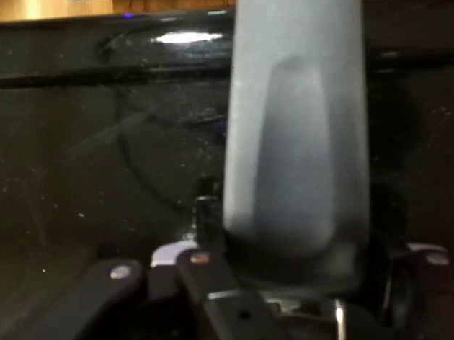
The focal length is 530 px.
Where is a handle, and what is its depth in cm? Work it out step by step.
Pixel: (293, 103)
Edge pixels: (228, 109), (367, 109)
Apparent span = 367 - 228 = 139 px
Actual span ~ 3.9 cm
Depth = focal length * actual span / apparent span = 530 * 3.9 / 139 = 14.9 cm
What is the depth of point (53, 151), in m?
0.227
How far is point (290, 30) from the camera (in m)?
0.150
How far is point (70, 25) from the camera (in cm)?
21.8
